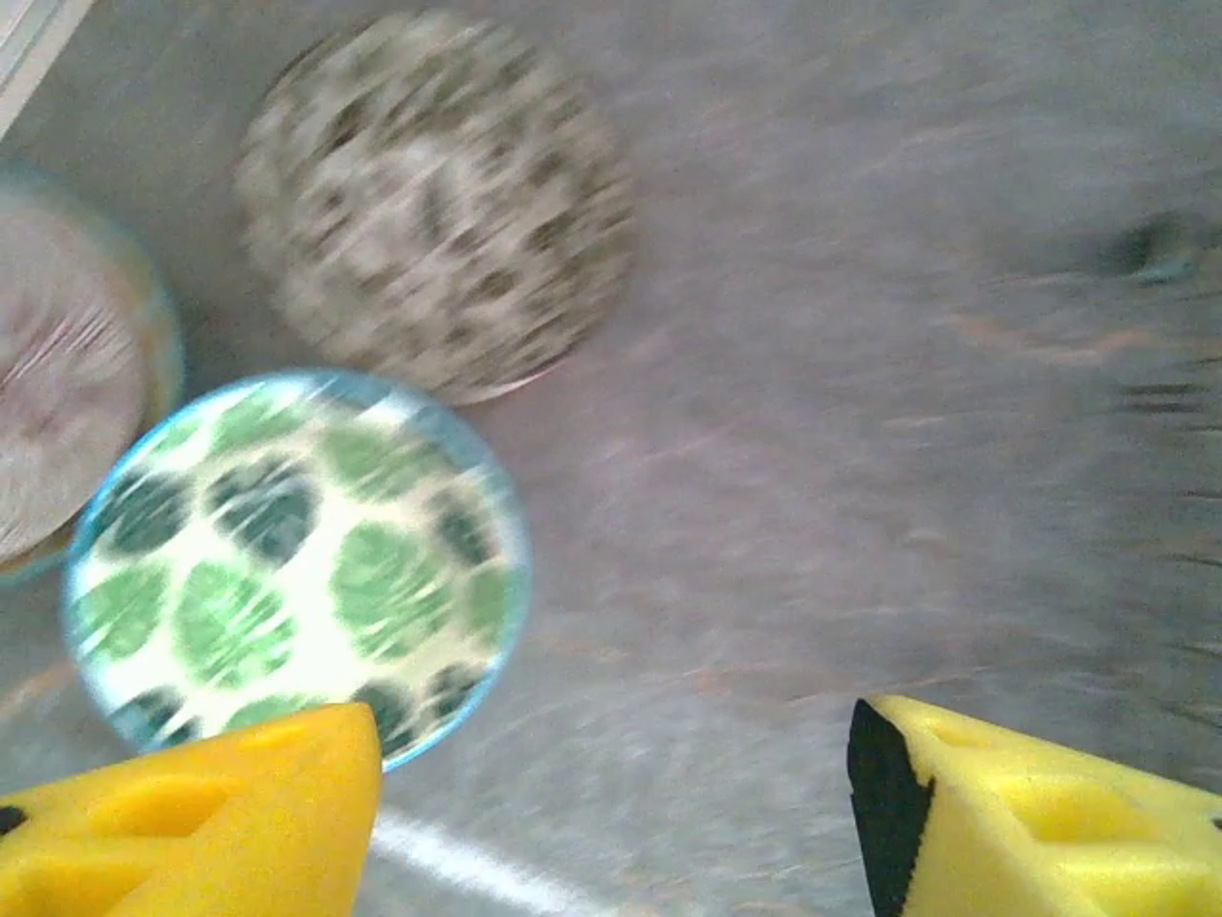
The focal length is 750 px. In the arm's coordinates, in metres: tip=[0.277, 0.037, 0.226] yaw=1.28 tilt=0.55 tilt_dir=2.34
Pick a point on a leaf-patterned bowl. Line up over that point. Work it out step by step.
Leaf-patterned bowl: at (308, 543)
Spot straight below the gripper: (481, 581)
Offset right in the image ≈ -0.056 m
Offset up in the image ≈ 0.012 m
Image right, in the arm's axes = (cos(yaw), sin(yaw)) = (cos(1.28), sin(1.28)) = (0.287, 0.958)
Image up, in the arm's axes = (-sin(yaw), cos(yaw)) = (-0.958, 0.287)
Move = offset right × image right + offset up × image up = -0.056 × (0.287, 0.958) + 0.012 × (-0.958, 0.287) = (-0.028, -0.050) m
New position = tip + move = (0.277, 0.037) + (-0.028, -0.050) = (0.249, -0.013) m
Length of the move = √((-0.028)² + (-0.050)²) = 0.057 m
Lined up before moving (within 0.02 m)? 0.057 ≥ 0.02, so no
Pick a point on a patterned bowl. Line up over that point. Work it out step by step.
Patterned bowl: at (83, 230)
Spot straight below the gripper: (481, 581)
Offset right in the image ≈ -0.124 m
Offset up in the image ≈ 0.116 m
Image right, in the arm's axes = (cos(yaw), sin(yaw)) = (cos(1.28), sin(1.28)) = (0.287, 0.958)
Image up, in the arm's axes = (-sin(yaw), cos(yaw)) = (-0.958, 0.287)
Move = offset right × image right + offset up × image up = -0.124 × (0.287, 0.958) + 0.116 × (-0.958, 0.287) = (-0.147, -0.085) m
New position = tip + move = (0.277, 0.037) + (-0.147, -0.085) = (0.130, -0.048) m
Length of the move = √((-0.147)² + (-0.085)²) = 0.170 m
Lined up before moving (within 0.02 m)? 0.170 ≥ 0.02, so no
